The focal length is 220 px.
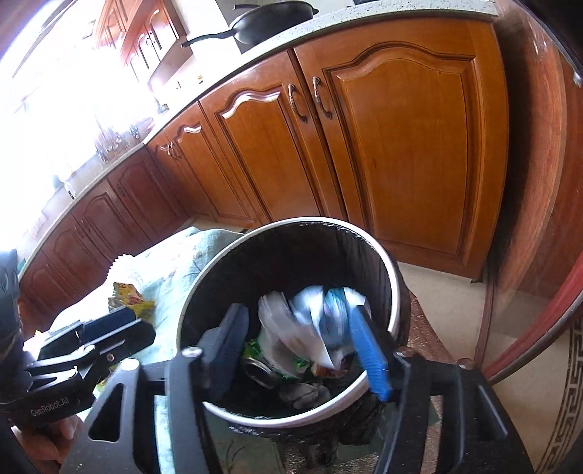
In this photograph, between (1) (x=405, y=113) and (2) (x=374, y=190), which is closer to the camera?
(1) (x=405, y=113)

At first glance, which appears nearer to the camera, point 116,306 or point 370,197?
point 116,306

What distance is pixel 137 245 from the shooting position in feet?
4.11

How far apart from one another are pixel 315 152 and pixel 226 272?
1.430 ft

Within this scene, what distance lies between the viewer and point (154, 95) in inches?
56.31

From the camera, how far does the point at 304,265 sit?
0.840ft

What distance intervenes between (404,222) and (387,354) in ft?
1.80

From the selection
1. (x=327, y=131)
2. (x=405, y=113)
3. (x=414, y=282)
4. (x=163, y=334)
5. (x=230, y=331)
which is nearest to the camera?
(x=230, y=331)

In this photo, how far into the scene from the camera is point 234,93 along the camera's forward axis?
518 millimetres

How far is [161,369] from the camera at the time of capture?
67 millimetres

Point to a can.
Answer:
(261,369)

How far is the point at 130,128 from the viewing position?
3.999 feet

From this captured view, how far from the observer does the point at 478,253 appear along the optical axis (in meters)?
0.45

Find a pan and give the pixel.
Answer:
(269, 26)

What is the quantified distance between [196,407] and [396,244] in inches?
26.04

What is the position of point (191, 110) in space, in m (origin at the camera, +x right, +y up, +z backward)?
(-0.396, 0.529, -0.662)

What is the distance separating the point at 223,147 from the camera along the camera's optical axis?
0.73m

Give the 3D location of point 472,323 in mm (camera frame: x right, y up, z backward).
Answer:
(503, -211, -468)

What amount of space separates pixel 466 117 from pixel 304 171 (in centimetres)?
45.6
